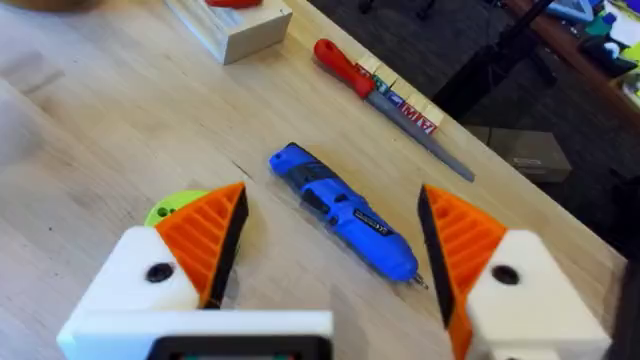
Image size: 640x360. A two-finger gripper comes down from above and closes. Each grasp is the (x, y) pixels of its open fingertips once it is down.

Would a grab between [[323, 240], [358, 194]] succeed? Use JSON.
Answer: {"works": true}

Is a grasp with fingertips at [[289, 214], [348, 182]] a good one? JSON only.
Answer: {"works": true}

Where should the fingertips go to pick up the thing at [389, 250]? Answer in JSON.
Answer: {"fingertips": [[329, 251], [379, 213]]}

